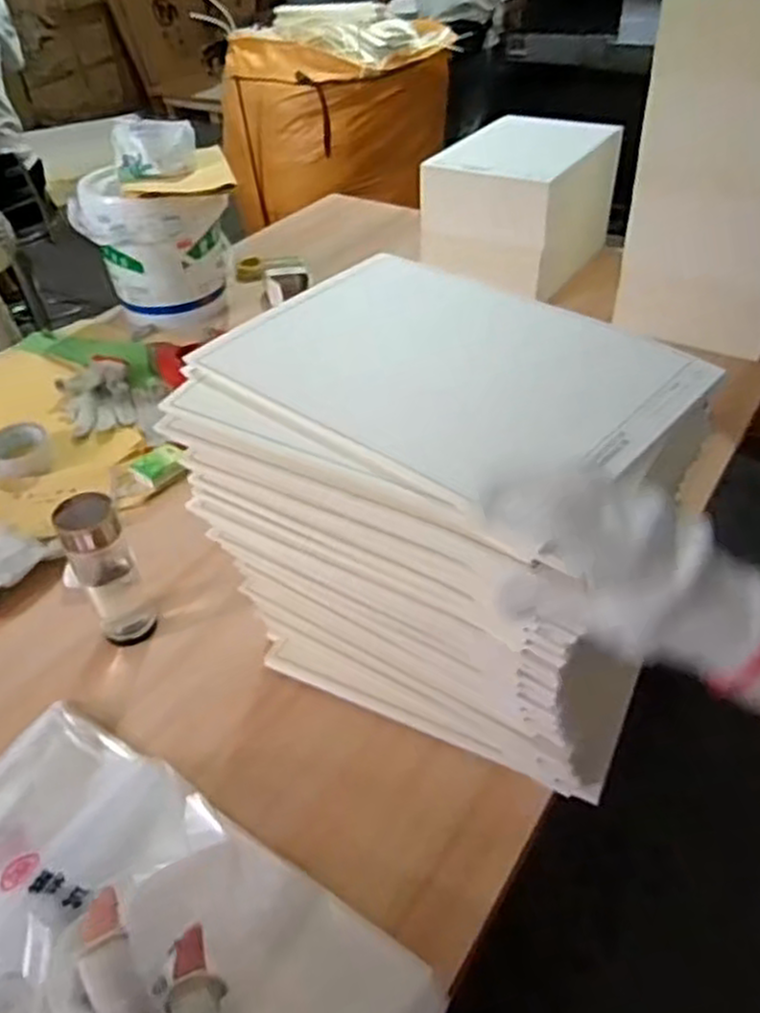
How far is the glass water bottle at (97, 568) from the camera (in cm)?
84.1
